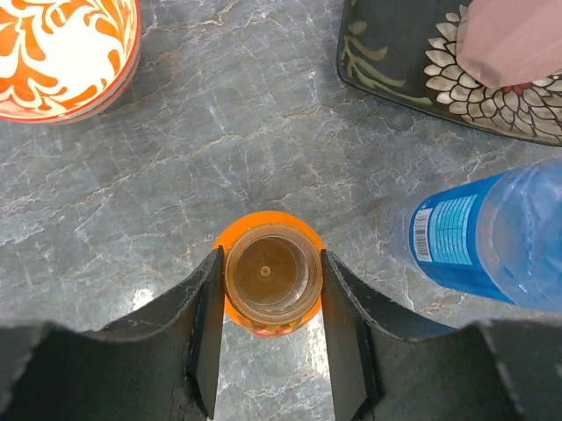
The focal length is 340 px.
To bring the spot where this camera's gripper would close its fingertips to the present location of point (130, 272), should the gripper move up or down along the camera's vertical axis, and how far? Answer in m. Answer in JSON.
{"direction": "down", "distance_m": 0.022}

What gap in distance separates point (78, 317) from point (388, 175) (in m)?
0.242

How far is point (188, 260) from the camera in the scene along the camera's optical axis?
0.241 metres

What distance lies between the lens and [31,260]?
23.1 cm

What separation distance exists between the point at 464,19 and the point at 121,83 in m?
0.238

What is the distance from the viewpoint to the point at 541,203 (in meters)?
0.123

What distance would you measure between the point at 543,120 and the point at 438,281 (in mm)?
163

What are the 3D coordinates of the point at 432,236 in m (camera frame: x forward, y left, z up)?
(0.185, -0.083, -0.014)

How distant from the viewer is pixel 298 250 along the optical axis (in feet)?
0.524

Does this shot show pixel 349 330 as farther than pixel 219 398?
No

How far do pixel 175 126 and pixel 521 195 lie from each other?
0.213 meters

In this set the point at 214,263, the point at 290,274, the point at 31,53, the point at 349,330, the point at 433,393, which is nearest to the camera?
the point at 433,393

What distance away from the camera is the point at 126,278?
9.29 inches

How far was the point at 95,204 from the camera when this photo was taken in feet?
0.782

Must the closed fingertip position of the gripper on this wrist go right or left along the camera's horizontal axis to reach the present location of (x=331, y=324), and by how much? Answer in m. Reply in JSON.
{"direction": "right", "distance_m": 0.020}

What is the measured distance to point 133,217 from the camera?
0.240m

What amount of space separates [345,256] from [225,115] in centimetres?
13.6

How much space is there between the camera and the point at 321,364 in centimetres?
24.3

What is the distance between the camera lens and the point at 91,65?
0.231 m

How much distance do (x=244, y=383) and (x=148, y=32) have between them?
263mm

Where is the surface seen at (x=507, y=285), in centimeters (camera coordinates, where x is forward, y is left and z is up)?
(14.0, -9.4, -3.1)

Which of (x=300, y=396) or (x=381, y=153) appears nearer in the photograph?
(x=300, y=396)

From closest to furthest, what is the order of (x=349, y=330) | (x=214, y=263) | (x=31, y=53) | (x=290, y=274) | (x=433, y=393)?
(x=433, y=393)
(x=349, y=330)
(x=214, y=263)
(x=290, y=274)
(x=31, y=53)

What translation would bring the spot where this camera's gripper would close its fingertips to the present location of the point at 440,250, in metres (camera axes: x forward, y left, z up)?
(0.029, -0.086, 0.000)

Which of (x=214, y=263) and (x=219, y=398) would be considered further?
(x=219, y=398)

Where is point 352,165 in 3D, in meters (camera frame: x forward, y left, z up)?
(0.258, -0.055, 0.034)

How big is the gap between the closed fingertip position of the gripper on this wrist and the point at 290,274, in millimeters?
16
